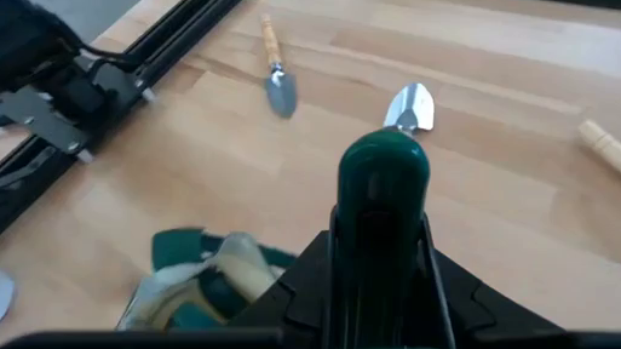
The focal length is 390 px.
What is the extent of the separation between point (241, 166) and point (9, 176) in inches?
10.46

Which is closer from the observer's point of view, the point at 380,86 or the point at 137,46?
the point at 380,86

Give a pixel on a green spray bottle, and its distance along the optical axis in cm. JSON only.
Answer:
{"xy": [384, 175], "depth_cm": 8.8}

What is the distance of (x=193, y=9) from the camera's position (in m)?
0.592

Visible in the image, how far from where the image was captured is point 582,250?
0.277 meters

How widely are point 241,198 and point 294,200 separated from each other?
5.5 centimetres

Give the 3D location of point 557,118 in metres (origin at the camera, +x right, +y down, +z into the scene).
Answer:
(0.226, -0.051, 0.346)

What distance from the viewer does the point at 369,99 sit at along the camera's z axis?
41.7 cm

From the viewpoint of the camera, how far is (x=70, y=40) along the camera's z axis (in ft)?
1.447

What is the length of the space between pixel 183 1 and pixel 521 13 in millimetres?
463

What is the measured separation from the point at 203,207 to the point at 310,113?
0.149 meters

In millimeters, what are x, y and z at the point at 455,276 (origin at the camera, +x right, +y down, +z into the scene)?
(29, 20, 76)

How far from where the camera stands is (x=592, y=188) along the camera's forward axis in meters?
0.301

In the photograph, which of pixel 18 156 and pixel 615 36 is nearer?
pixel 615 36

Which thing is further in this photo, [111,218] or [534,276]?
[111,218]

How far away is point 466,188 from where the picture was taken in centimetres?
33.0

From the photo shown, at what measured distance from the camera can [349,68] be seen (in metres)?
0.453

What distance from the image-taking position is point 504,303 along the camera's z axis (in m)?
0.065
